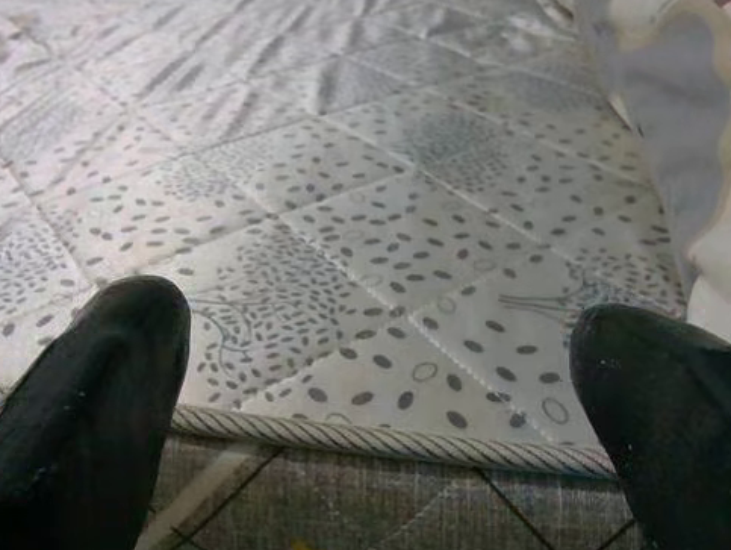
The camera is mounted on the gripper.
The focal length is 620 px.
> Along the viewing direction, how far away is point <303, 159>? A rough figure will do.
Around 40 centimetres
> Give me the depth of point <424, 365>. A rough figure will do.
Around 25 centimetres
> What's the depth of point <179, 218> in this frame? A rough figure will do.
Around 34 centimetres
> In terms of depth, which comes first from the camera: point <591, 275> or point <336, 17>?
Point <591, 275>
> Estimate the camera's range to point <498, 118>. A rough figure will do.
Around 45 centimetres
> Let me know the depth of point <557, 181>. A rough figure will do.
Around 38 centimetres
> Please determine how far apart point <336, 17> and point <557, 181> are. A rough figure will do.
Around 39 centimetres
